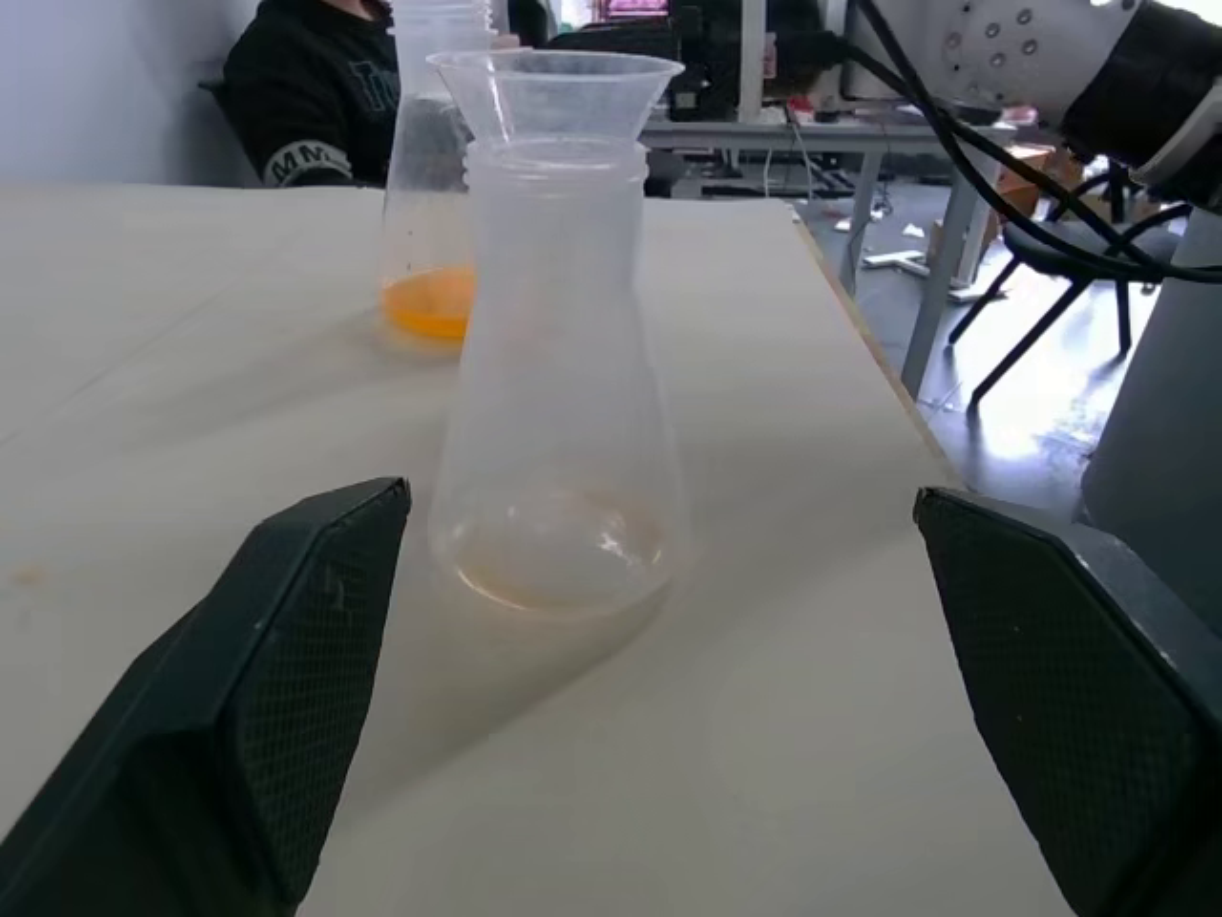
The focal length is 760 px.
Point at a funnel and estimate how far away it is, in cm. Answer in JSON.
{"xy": [548, 104], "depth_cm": 16.9}
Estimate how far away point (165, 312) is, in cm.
43.2
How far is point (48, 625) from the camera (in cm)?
21.4
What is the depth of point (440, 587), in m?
0.233
